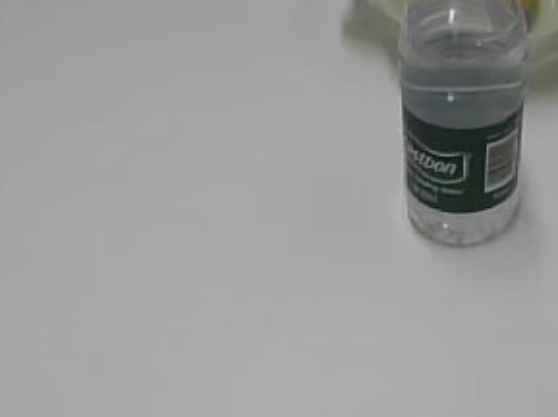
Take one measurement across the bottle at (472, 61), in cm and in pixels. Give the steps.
Actual span ≈ 5.4 cm
Endpoints: (400, 61), (524, 61)
Apparent span = 524 − 400 = 124 px
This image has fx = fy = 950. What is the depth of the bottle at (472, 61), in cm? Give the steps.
Depth = focal length × actual span ÷ apparent span = 950 × 5.4 ÷ 124 = 41.4 cm
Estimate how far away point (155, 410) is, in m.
0.418
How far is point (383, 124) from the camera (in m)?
0.553
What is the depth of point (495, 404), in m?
0.416
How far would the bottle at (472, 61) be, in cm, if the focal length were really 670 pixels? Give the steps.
Depth = focal length × actual span ÷ apparent span = 670 × 5.4 ÷ 124 = 29.2 cm
